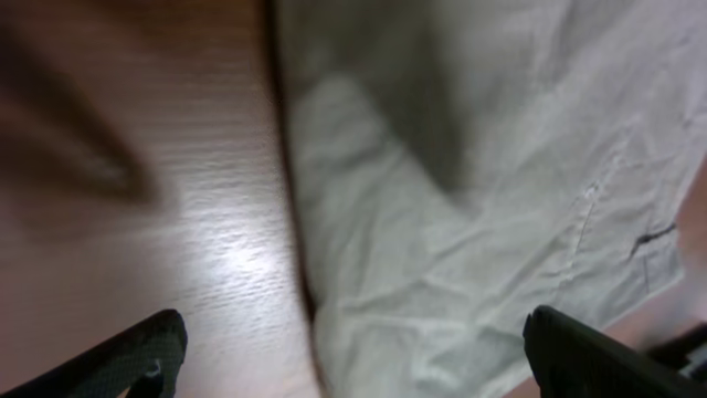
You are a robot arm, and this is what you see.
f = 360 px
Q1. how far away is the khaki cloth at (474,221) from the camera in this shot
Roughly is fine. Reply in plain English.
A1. Measured from the camera, the khaki cloth at (474,221) is 0.18 metres away.

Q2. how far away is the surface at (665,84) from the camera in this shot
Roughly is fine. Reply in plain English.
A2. Measured from the camera, the surface at (665,84) is 0.21 metres away.

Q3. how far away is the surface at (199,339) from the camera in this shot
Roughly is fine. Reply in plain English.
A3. Measured from the camera, the surface at (199,339) is 0.14 metres away.

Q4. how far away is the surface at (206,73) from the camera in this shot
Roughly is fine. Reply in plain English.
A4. Measured from the camera, the surface at (206,73) is 0.10 metres away.

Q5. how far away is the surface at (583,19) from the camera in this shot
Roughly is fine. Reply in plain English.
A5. Measured from the camera, the surface at (583,19) is 0.16 metres away.

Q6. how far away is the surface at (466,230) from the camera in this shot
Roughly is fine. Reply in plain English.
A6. Measured from the camera, the surface at (466,230) is 0.18 metres away.

